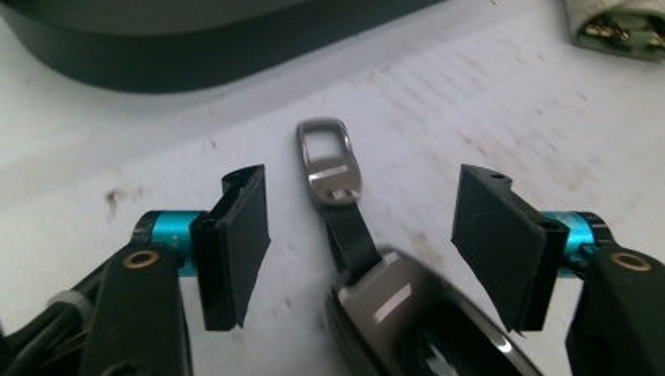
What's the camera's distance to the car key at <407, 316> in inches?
3.3
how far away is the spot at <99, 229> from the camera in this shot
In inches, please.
4.7
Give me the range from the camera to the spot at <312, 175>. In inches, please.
5.3
